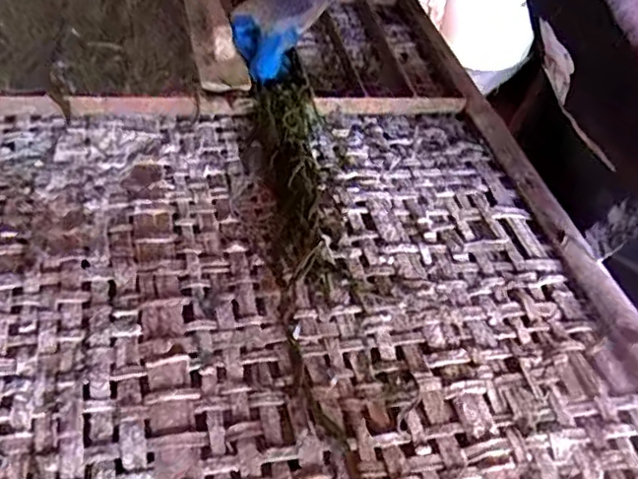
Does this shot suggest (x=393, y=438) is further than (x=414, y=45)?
No

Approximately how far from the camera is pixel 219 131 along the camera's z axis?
0.61 m

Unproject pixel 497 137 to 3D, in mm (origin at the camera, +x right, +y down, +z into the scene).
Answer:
(189, -108, 646)

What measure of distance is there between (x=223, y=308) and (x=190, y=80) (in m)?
0.26

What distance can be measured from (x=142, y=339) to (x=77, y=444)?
0.08 m

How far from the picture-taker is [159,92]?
1.952 ft

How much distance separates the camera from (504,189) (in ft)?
1.98

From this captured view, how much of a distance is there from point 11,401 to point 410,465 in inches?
9.91

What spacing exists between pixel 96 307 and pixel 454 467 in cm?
26.6

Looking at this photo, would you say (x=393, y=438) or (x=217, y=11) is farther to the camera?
(x=217, y=11)

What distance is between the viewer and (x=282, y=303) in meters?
0.46

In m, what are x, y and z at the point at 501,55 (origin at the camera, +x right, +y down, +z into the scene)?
(0.451, -0.453, 1.511)

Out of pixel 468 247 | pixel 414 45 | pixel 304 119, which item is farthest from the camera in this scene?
pixel 414 45

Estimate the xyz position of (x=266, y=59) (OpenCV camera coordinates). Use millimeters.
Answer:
(-52, -178, 606)

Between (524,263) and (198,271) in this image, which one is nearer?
(198,271)

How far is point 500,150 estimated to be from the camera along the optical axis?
640 mm

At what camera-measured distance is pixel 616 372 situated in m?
0.47

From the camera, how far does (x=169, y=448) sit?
0.37 m

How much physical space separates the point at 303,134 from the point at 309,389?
10.78 inches

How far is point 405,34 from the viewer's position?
78.2 centimetres

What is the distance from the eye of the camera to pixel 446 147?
2.098 feet

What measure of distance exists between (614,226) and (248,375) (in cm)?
32.8

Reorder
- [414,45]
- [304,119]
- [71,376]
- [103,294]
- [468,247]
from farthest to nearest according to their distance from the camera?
[414,45], [304,119], [468,247], [103,294], [71,376]
